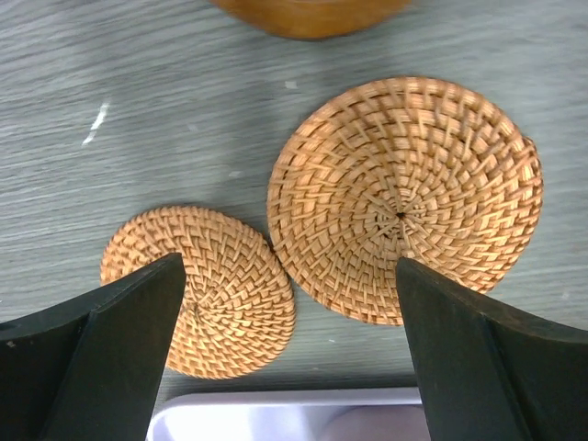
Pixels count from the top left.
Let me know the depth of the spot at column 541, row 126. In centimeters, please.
12.8 cm
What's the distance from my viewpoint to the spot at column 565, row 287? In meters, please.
0.153 m
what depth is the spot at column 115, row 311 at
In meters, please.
0.091 m
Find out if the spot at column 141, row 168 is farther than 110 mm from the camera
Yep
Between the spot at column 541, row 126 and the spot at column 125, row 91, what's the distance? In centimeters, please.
15.7 cm
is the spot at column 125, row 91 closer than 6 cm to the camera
Nope
